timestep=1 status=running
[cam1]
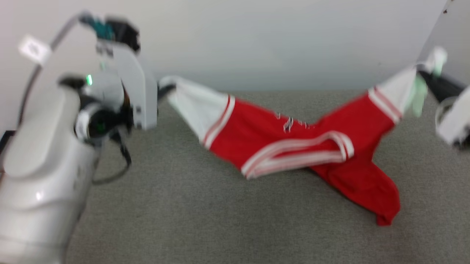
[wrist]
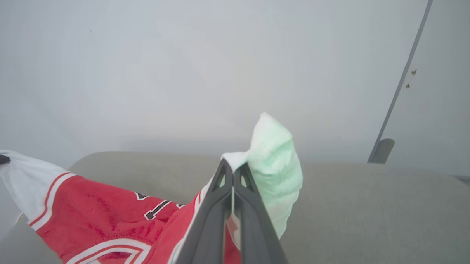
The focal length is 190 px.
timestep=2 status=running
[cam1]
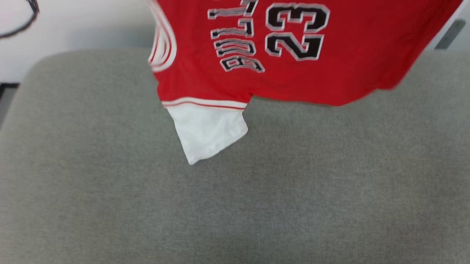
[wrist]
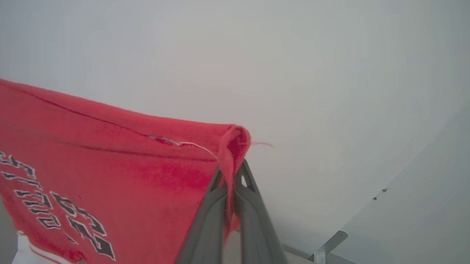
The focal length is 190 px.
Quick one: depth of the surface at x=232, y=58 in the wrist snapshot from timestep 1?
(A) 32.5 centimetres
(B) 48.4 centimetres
B

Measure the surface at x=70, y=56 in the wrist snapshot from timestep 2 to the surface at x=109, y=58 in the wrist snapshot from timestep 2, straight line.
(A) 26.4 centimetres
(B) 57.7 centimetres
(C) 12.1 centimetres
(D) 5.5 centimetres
C

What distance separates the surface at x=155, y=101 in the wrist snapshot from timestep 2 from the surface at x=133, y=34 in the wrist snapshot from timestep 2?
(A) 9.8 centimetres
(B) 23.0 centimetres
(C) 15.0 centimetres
C

